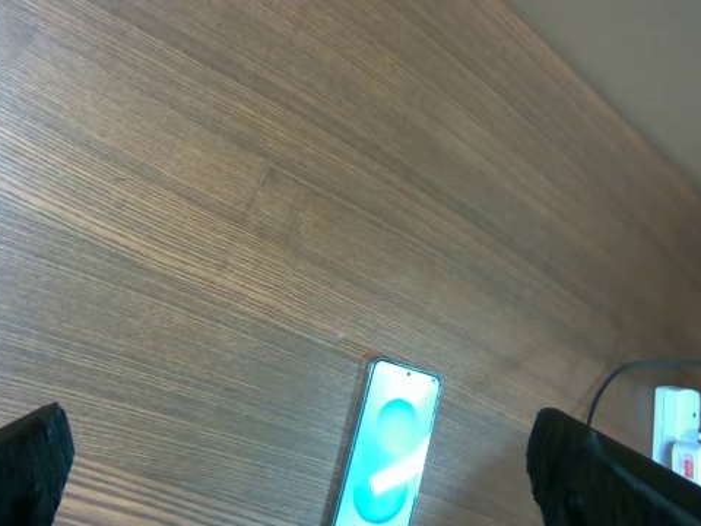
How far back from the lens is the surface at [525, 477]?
17.9 inches
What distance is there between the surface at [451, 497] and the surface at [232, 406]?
8.5 inches
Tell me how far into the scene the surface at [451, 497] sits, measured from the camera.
16.1 inches
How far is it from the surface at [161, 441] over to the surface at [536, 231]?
15.4 inches
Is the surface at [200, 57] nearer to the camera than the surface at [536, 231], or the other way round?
the surface at [200, 57]
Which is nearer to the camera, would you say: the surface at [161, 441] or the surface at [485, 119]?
the surface at [161, 441]
